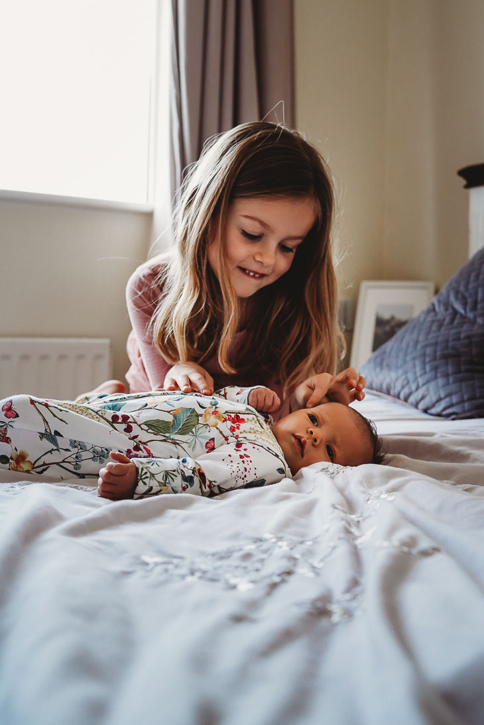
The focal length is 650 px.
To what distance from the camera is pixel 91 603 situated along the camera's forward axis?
505 millimetres

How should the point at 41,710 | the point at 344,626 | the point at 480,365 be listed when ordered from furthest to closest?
the point at 480,365 > the point at 344,626 > the point at 41,710

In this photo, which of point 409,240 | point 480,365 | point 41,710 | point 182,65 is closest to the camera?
point 41,710

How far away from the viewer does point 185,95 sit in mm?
2387

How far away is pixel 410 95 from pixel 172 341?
199cm

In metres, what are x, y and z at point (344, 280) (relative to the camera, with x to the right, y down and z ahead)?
(0.47, -0.38, 3.00)

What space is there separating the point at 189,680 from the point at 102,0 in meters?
2.68

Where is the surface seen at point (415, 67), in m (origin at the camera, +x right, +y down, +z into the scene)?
(0.77, -1.31, 2.89)

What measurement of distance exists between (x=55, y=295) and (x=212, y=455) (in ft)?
5.12

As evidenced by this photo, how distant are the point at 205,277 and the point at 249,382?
301mm

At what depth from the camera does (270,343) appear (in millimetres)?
1662

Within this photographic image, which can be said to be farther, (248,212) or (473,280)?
(473,280)

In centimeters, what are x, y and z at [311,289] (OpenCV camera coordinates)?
(17, -18, 161)

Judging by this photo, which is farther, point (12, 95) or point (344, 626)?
point (12, 95)

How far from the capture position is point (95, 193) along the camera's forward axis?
2576 mm

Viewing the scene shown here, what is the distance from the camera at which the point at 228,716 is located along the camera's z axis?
15.3 inches

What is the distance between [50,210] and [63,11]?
30.0 inches

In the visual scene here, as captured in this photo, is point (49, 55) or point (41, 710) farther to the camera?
point (49, 55)

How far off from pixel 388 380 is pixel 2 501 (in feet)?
4.16

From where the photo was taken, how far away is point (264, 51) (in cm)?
253

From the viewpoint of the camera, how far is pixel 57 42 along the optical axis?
245cm

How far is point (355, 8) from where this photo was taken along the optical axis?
293 centimetres

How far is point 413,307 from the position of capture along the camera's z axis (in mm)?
2737
